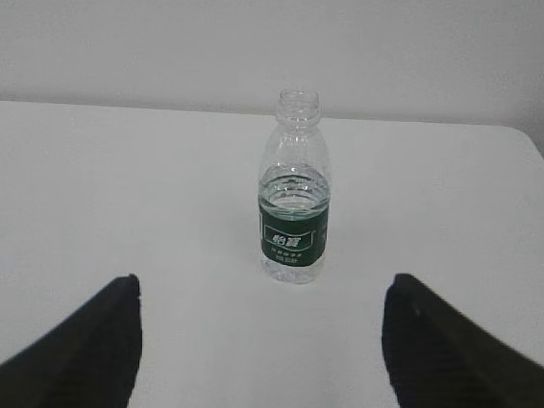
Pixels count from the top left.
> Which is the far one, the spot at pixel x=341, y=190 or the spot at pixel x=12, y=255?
The spot at pixel x=341, y=190 is further.
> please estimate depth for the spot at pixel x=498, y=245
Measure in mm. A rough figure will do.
471 mm.
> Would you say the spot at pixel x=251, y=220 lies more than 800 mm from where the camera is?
Nope.
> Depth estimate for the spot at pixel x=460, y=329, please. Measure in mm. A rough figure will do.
90 mm.
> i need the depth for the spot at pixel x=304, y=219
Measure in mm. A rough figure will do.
The camera is 374 mm from the spot at pixel x=304, y=219.
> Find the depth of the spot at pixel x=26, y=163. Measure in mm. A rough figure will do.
Estimated at 545 mm.
